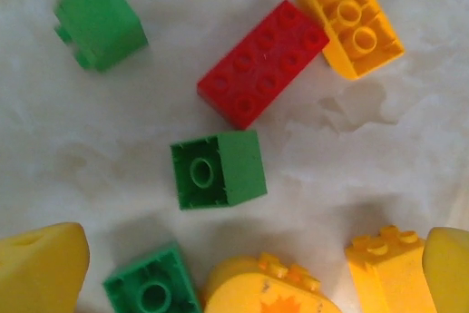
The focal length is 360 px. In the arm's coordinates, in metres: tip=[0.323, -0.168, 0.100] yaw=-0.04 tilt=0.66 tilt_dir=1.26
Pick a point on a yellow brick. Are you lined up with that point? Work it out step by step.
Yellow brick: pixel (384, 260)
Spot straight below the gripper: (219, 212)
Offset right in the image ≈ 0.069 m
Offset up in the image ≈ -0.019 m
Image right, in the arm's axes = (cos(yaw), sin(yaw)) = (cos(-0.04), sin(-0.04)) = (0.999, -0.040)
Image up, in the arm's axes = (-sin(yaw), cos(yaw)) = (0.040, 0.999)
Move = offset right * image right + offset up * image up = 0.069 * (0.999, -0.040) + (-0.019) * (0.040, 0.999) = (0.068, -0.022) m
Target = tip + move = (0.323, -0.168) + (0.068, -0.022) = (0.391, -0.190) m
Distance to move = sqrt(0.068^2 + (-0.022)^2) = 0.071 m
Lined up (within 0.02 m)? 0.071 >= 0.02, so no
